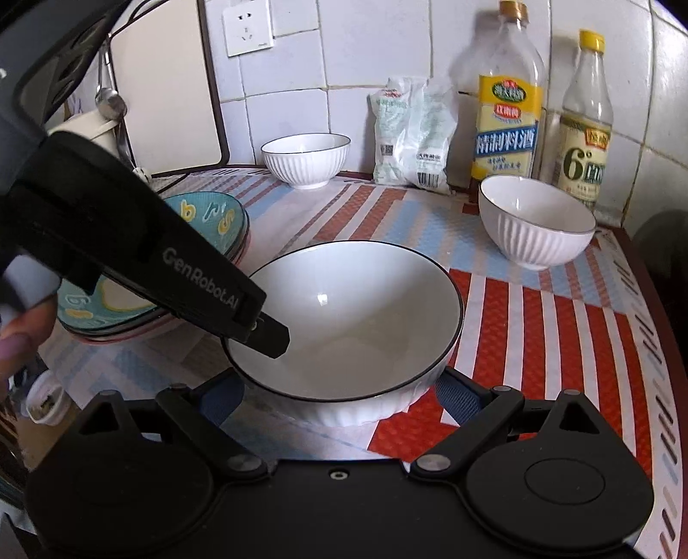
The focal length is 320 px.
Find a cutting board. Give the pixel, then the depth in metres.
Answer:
(168,90), 0.432 metres

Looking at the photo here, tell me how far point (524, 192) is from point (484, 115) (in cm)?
9.8

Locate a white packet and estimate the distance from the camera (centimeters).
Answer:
(410, 133), 35.1 centimeters

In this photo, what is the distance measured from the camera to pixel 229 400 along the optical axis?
0.110 m

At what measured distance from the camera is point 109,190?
51 millimetres

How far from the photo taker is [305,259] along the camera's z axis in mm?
176

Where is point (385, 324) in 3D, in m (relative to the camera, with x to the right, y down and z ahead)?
(0.025, 0.014, 0.166)

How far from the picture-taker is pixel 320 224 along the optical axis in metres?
0.335

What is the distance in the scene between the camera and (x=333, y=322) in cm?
17.5

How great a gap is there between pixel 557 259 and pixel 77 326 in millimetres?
389

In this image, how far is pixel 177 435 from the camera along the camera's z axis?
6.7cm

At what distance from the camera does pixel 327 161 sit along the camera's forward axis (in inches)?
14.33

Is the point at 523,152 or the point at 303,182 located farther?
the point at 303,182

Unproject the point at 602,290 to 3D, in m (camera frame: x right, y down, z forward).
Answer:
(0.258, -0.007, 0.231)

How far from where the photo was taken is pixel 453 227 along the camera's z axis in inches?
12.42

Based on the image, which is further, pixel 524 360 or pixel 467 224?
pixel 467 224

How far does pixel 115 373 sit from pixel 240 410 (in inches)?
4.75

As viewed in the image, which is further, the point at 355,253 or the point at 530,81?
the point at 530,81

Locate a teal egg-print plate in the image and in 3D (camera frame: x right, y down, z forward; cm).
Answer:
(206,219), at (-13.3, -8.0, 29.7)

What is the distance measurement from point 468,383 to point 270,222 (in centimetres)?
29.6
